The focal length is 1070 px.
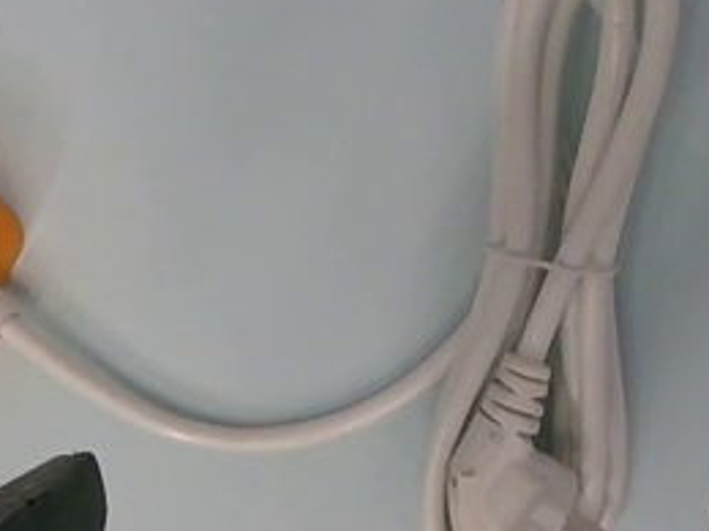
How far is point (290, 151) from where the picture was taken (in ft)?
0.978

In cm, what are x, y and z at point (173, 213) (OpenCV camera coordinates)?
(-5.1, -1.4, 30.9)

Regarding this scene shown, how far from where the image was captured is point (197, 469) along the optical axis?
1.020 ft

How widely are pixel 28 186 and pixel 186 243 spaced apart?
52mm

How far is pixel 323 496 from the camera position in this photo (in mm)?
301

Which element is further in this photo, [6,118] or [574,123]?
[6,118]

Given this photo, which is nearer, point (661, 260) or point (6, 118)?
point (661, 260)

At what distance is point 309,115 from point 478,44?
49 millimetres

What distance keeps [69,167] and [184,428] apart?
0.269 ft

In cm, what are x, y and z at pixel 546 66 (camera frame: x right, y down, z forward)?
(4.6, -4.7, 26.3)

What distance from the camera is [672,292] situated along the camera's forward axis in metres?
0.273

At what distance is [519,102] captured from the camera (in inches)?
10.36

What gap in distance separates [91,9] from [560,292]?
0.154 metres

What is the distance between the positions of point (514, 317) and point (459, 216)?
1.36 inches

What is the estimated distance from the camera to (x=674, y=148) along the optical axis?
10.68 inches

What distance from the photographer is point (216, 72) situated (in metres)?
0.303

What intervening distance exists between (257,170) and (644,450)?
0.130 metres

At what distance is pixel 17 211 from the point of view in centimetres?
32.2

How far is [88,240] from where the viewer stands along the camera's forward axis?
31.6cm

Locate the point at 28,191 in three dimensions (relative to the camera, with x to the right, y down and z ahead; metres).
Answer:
(-0.095, -0.021, 0.320)
